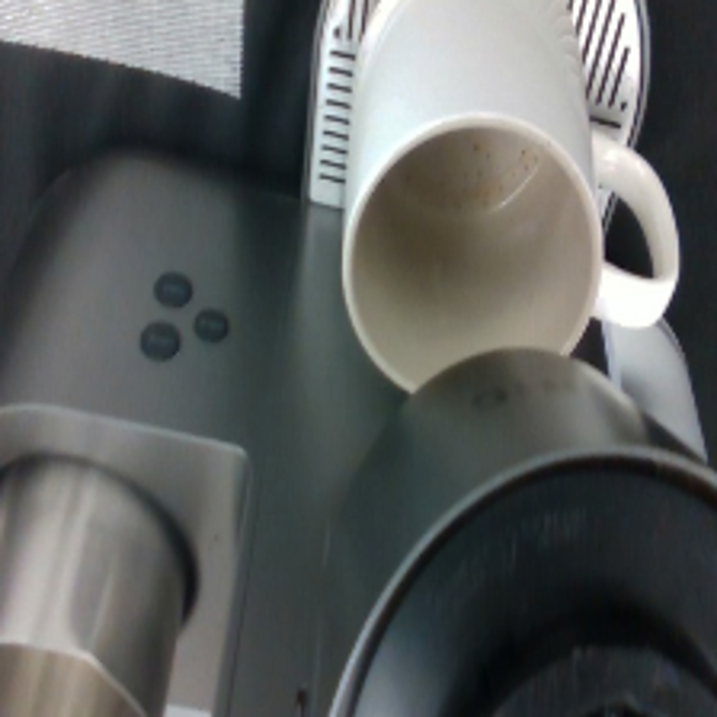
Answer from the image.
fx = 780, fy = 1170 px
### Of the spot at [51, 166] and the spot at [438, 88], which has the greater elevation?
The spot at [438, 88].

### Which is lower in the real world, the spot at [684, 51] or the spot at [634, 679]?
The spot at [684, 51].

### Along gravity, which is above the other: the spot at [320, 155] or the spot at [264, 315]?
The spot at [264, 315].

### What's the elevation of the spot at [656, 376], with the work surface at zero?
4.4 cm.

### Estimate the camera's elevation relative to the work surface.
34.6 cm.

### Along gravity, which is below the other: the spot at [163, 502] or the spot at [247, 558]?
The spot at [163, 502].

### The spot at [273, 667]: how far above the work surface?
19.5 cm.

